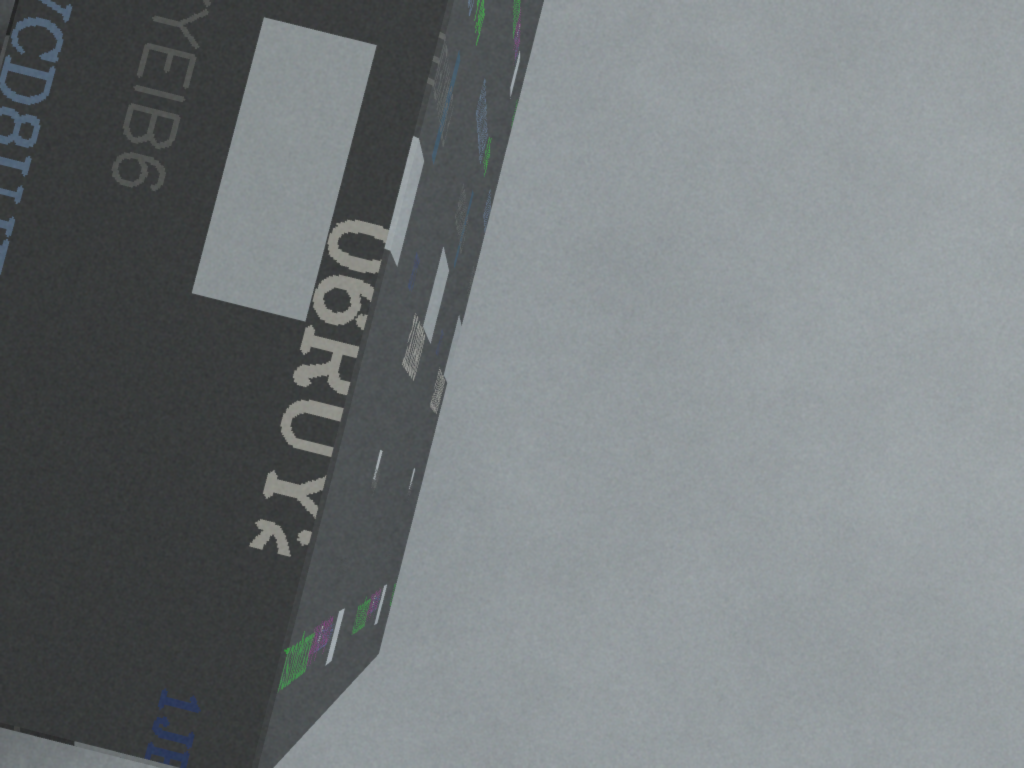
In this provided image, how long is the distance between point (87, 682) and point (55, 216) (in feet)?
0.218

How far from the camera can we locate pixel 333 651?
1.274ft

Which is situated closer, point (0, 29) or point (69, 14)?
point (69, 14)

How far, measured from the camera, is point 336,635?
385 mm

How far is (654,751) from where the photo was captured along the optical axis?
581 mm

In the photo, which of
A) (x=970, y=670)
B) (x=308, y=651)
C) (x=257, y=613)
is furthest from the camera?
(x=970, y=670)

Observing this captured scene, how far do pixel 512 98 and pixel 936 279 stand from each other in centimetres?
13.6

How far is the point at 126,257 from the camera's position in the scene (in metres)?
0.294

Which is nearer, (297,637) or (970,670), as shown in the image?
(297,637)

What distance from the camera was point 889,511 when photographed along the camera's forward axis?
586 mm

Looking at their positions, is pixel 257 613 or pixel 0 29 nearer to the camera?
pixel 257 613

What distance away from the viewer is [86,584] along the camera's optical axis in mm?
291

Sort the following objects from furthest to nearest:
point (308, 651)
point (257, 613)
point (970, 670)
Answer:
point (970, 670) > point (308, 651) > point (257, 613)

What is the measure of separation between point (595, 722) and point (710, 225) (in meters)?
0.145

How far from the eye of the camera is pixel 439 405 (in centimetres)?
57.3

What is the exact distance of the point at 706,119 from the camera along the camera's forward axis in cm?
59.3

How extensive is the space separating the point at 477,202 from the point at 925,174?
15.5 cm

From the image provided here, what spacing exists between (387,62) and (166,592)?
3.22 inches

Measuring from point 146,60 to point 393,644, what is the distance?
31.1cm

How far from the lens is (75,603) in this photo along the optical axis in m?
0.291

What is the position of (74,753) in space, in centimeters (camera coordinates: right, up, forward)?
(-12.3, -10.4, 58.0)

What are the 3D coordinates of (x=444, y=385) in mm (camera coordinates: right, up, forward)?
(-19, 0, 573)

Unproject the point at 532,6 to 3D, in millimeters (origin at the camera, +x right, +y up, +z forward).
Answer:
(5, 98, 534)
